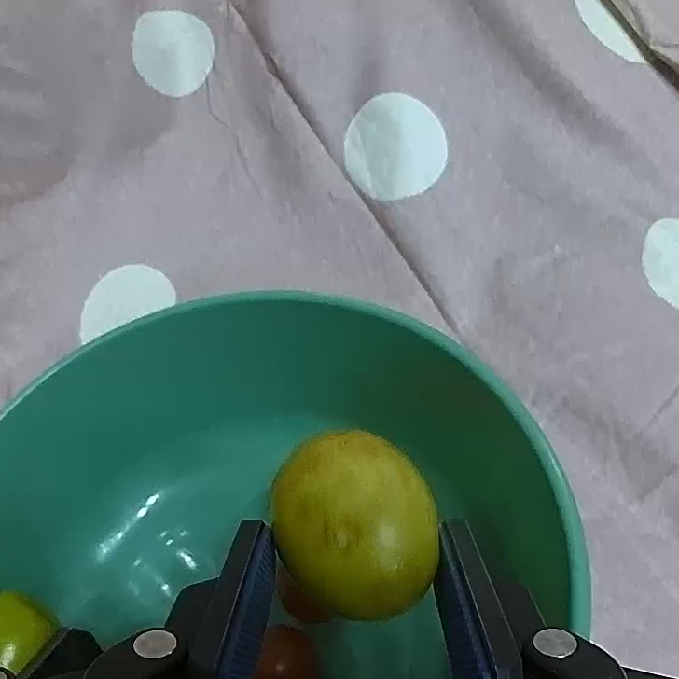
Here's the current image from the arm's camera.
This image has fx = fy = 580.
Nearer to camera: the spotted cloth, or the green fruit located at (9, 626)?
The green fruit
Estimate the distance that separates the green fruit located at (9, 626) and the bowl located at (107, 491). Round it.
4 inches
